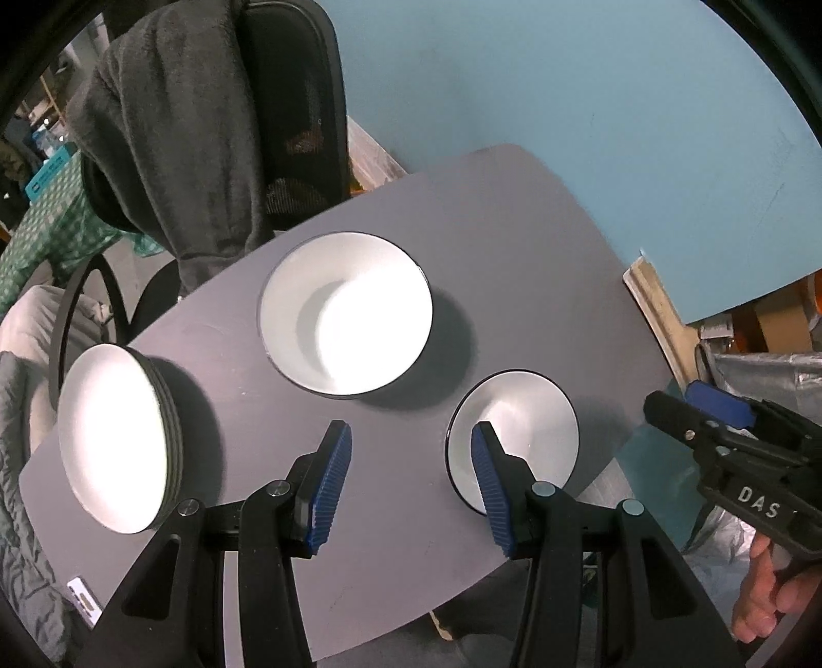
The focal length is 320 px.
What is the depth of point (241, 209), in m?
0.362
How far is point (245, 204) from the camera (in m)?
0.357
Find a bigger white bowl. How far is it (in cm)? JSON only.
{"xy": [347, 309], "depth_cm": 24.8}
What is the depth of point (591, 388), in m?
0.283
